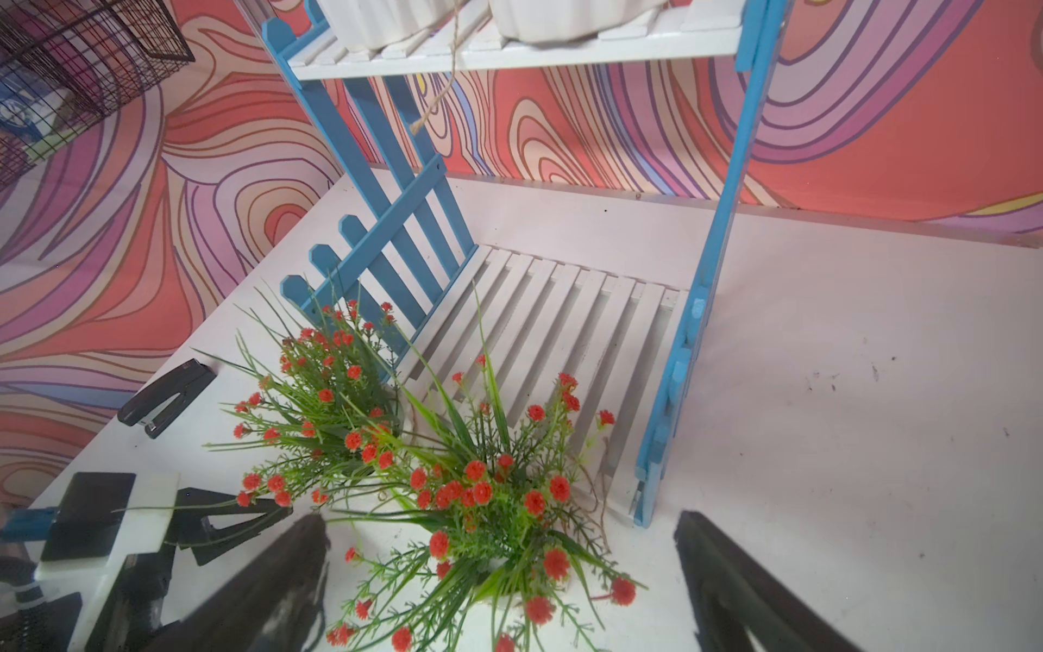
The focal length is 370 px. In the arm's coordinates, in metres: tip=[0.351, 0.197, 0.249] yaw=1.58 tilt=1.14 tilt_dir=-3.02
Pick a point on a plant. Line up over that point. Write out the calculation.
Plant: pixel (479, 481)
Where the gripper would land: (546, 567)
Gap right in the picture ≈ -0.032 m
Gap up in the picture ≈ 0.034 m
Picture right, in the arm's axes = (cos(yaw), sin(yaw)) = (cos(1.58), sin(1.58)) = (-0.009, 1.000)
Picture up, in the arm's axes = (-sin(yaw), cos(yaw)) = (-1.000, -0.009)
Move = gap right × picture right + gap up × picture up = -0.032 × (-0.009, 1.000) + 0.034 × (-1.000, -0.009) = (-0.034, -0.032) m
Target = tip + move = (0.351, 0.197) + (-0.034, -0.032) = (0.317, 0.165) m
Length of the move = √((-0.034)² + (-0.032)²) = 0.047 m
Lined up already (within 0.02 m)? 0.047 ≥ 0.02, so no
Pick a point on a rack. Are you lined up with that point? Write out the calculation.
Rack: pixel (614, 329)
Where the gripper would land: (546, 567)
Gap right in the picture ≈ 0.060 m
Gap up in the picture ≈ 0.219 m
Picture right, in the arm's axes = (cos(yaw), sin(yaw)) = (cos(1.58), sin(1.58)) = (-0.009, 1.000)
Picture up, in the arm's axes = (-sin(yaw), cos(yaw)) = (-1.000, -0.009)
Move = gap right × picture right + gap up × picture up = 0.060 × (-0.009, 1.000) + 0.219 × (-1.000, -0.009) = (-0.220, 0.058) m
Target = tip + move = (0.351, 0.197) + (-0.220, 0.058) = (0.131, 0.255) m
Length of the move = √((-0.220)² + 0.058²) = 0.228 m
Lined up (within 0.02 m)? 0.228 ≥ 0.02, so no
